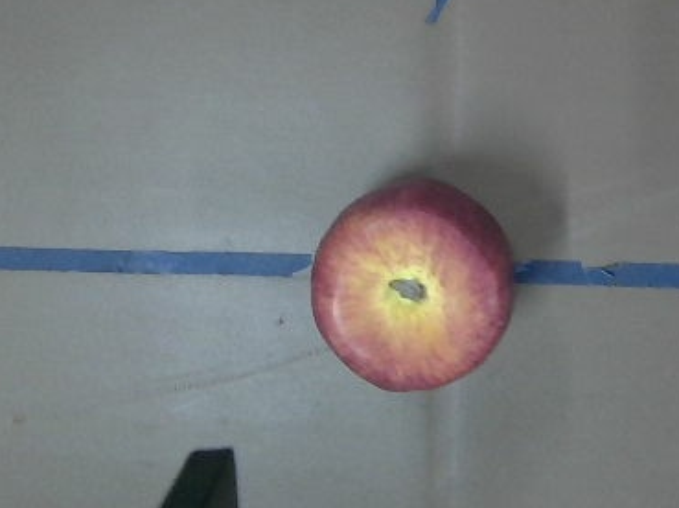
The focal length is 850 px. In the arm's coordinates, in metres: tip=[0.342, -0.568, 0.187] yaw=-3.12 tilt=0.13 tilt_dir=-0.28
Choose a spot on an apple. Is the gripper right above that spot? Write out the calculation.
Apple: at (411, 273)
Where the gripper would land: (512, 304)
Gap right in the picture ≈ -0.034 m
Gap up in the picture ≈ 0.012 m
Picture right, in the arm's axes = (cos(yaw), sin(yaw)) = (cos(-3.12), sin(-3.12)) = (-1.000, -0.022)
Picture up, in the arm's axes = (-sin(yaw), cos(yaw)) = (0.022, -1.000)
Move = gap right × picture right + gap up × picture up = -0.034 × (-1.000, -0.022) + 0.012 × (0.022, -1.000) = (0.034, -0.011) m
Target = tip + move = (0.342, -0.568) + (0.034, -0.011) = (0.376, -0.579) m
Distance to move = √(0.034² + (-0.011)²) = 0.036 m
Lined up (within 0.02 m)? 0.036 ≥ 0.02, so no
